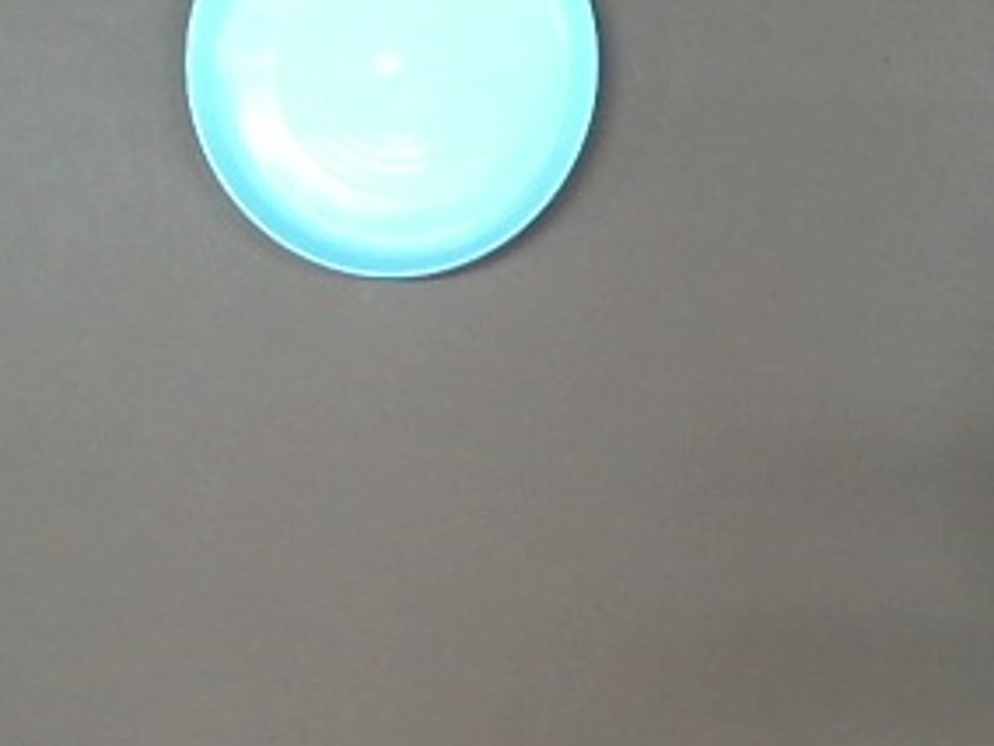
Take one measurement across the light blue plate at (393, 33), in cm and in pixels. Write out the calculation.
Real span ≈ 18.4 cm
Opposite edges: (187, 63), (596, 63)
Apparent span = 596 - 187 = 409 px
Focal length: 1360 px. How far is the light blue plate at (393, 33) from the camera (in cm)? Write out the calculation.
Distance = focal length · real span / apparent span = 1360 · 18.4 / 409 = 61.2 cm
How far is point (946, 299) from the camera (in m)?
0.62
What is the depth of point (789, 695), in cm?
66.0
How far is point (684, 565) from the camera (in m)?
0.65
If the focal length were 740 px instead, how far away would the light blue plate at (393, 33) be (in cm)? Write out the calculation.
Distance = focal length · real span / apparent span = 740 · 18.4 / 409 = 33.3 cm
